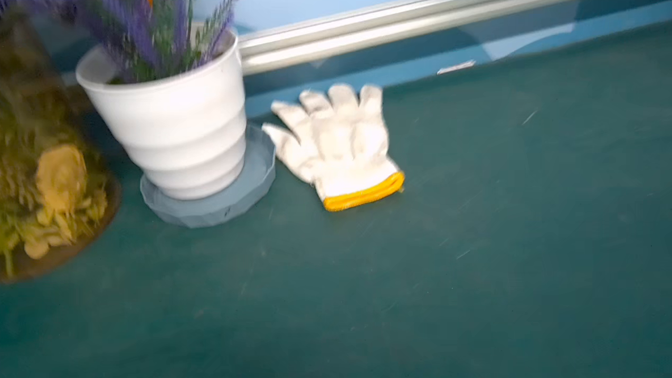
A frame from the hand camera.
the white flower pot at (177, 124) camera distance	25.3 centimetres
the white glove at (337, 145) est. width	10.0 centimetres
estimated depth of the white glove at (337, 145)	32.5 centimetres
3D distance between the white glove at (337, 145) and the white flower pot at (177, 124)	13.8 centimetres
